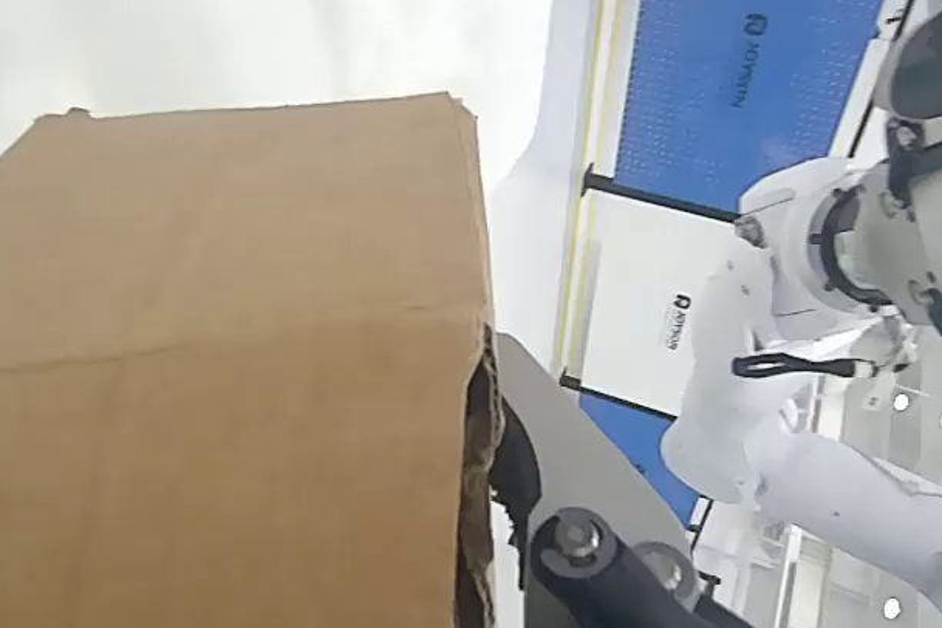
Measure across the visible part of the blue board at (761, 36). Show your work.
Physical span ~ 90.2 cm
Endpoints: (637, 17), (862, 52)
Apparent span = sqrt((862 - 637)**2 + (52 - 17)**2) = 228 px
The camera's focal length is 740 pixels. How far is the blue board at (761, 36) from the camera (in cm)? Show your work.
Depth = focal length * physical span / apparent span = 740 * 90.2 / 228 = 292.8 cm
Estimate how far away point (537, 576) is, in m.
0.086
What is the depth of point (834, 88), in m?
2.936
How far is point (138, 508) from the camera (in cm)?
7.0
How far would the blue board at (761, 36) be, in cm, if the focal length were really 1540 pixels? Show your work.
Depth = focal length * physical span / apparent span = 1540 * 90.2 / 228 = 609.2 cm
